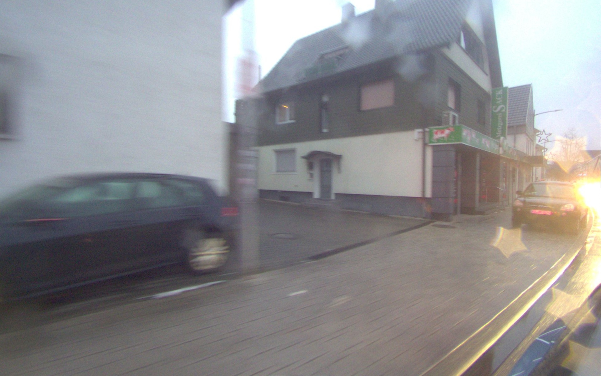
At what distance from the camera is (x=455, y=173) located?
38.3 ft

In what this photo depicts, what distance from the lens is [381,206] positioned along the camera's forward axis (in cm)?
1361

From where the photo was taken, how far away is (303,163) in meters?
16.7

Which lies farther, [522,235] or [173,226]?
[522,235]

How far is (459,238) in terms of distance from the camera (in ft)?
26.5

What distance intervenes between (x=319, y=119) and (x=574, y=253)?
11259mm

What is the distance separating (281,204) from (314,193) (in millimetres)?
1809

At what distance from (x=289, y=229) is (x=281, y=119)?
11149mm

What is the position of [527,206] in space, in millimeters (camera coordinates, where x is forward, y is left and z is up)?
(10197, -7599, -695)

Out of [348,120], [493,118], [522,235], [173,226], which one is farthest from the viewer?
[493,118]

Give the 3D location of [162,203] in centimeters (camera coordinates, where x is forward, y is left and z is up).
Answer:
(463, 200, -27)

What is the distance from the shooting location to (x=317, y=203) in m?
15.3

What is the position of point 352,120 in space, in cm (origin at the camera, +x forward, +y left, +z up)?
(1446, -260, 287)

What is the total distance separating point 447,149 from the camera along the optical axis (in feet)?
38.2

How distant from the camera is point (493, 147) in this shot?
1453 cm

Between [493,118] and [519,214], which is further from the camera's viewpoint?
[493,118]

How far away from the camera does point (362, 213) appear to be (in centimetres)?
1341

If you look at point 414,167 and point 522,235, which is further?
point 414,167

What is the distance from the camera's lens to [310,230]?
842cm

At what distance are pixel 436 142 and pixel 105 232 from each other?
449 inches

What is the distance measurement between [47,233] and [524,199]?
12.7 m

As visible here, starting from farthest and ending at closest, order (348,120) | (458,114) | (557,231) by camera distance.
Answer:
(348,120) → (458,114) → (557,231)

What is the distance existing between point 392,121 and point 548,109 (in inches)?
1068
